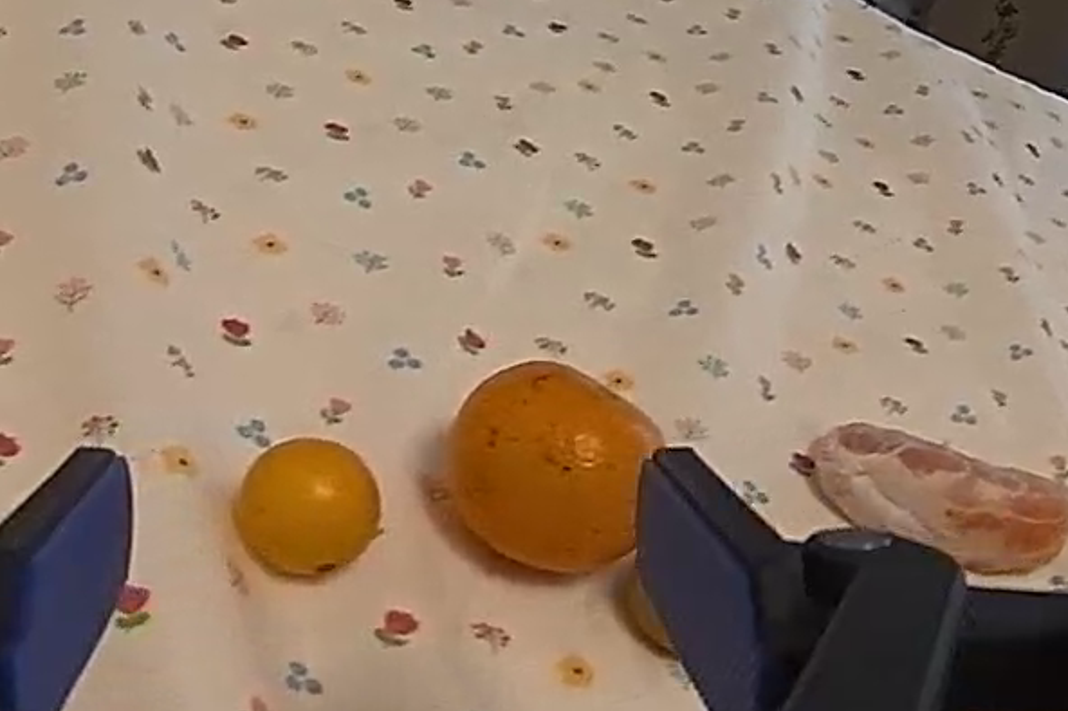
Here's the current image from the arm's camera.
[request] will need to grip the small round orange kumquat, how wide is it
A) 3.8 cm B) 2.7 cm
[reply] B)
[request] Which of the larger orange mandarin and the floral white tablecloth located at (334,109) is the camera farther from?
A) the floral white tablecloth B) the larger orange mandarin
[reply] A)
